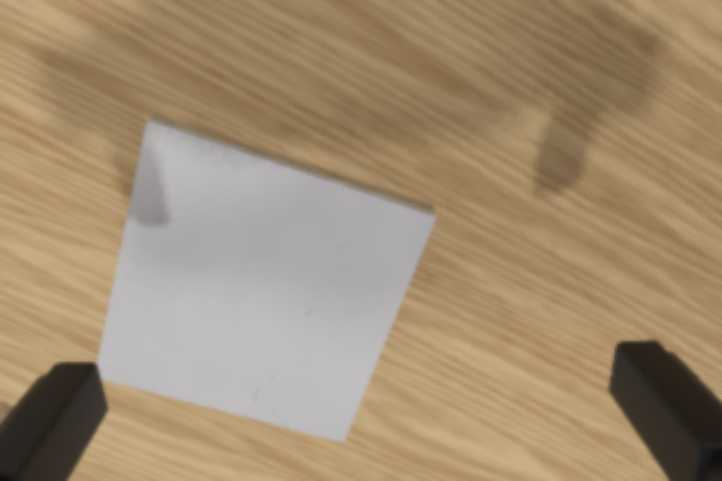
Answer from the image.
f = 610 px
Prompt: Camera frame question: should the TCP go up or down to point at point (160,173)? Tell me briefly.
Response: Nudge it up.

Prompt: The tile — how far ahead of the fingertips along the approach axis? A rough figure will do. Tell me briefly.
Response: 7 centimeters along the approach axis.

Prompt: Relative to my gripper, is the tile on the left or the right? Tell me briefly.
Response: I'd say left.

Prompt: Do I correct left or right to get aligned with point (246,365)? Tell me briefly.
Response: Should be left.

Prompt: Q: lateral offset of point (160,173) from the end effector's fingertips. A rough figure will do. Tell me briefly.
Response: 5 centimeters to the left or so.

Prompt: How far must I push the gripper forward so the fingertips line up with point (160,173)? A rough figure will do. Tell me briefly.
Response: Something like 7 centimeters.

